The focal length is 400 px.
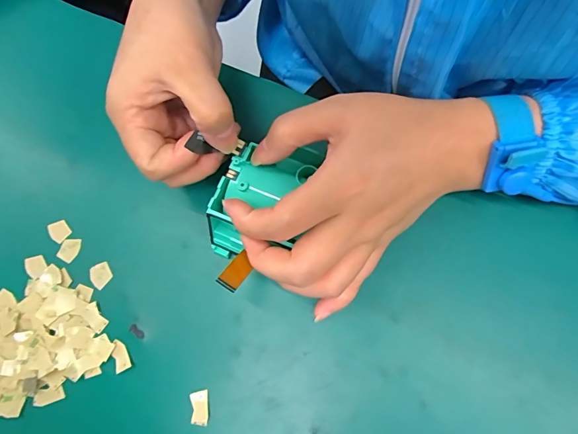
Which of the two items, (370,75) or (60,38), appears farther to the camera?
(60,38)

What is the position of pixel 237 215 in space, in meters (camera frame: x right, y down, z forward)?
(-0.029, -0.001, 0.221)

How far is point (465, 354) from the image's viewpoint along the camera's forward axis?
24.3 cm

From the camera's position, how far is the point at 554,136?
0.721 feet

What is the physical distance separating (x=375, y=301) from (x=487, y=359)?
2.90 inches

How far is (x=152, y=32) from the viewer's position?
21.8 cm

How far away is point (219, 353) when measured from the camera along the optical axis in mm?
256

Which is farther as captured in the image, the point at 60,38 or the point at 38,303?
the point at 60,38

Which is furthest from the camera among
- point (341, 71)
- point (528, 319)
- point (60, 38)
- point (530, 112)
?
point (60, 38)

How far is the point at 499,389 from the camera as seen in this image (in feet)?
0.776

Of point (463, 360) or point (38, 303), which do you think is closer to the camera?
point (463, 360)

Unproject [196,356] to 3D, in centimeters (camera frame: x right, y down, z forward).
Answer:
(-5.9, 9.0, 25.6)

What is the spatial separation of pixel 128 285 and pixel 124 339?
0.035 m

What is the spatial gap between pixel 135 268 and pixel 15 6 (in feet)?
0.976

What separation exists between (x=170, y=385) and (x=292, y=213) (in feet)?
0.462

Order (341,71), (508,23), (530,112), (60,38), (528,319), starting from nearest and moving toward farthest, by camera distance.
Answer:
(508,23), (530,112), (528,319), (341,71), (60,38)

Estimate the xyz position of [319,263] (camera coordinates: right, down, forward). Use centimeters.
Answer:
(1.6, 2.5, 21.2)

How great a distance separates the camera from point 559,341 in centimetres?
24.5

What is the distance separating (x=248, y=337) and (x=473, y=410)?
14.2 centimetres

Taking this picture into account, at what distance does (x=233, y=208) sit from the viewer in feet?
0.736

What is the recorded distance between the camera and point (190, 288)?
0.268 metres

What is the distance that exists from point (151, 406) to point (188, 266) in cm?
9.0

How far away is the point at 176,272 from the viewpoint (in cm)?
27.2
